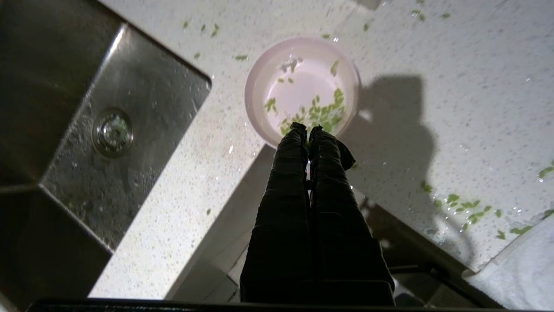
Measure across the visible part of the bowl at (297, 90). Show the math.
True span: about 13.6 cm
Endpoints: (245, 99), (359, 80)
Apparent span = sqrt((359 - 245)^2 + (99 - 80)^2) = 116 px
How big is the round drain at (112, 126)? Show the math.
True span: about 11.6 cm
Endpoints: (112, 108), (112, 157)
Apparent span = 157 - 108 = 49 px
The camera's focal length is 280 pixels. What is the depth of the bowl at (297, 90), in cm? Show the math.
Depth = focal length * true span / apparent span = 280 * 13.6 / 116 = 32.8 cm
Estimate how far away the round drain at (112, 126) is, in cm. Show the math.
Depth = focal length * true span / apparent span = 280 * 11.6 / 49 = 66.3 cm
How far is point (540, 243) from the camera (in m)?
0.281
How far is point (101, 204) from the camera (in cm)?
68.0
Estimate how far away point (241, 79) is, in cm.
35.7
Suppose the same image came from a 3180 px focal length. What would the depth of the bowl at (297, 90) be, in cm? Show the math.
Depth = focal length * true span / apparent span = 3180 * 13.6 / 116 = 372.8 cm
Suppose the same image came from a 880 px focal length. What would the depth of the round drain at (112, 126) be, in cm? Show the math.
Depth = focal length * true span / apparent span = 880 * 11.6 / 49 = 208.3 cm
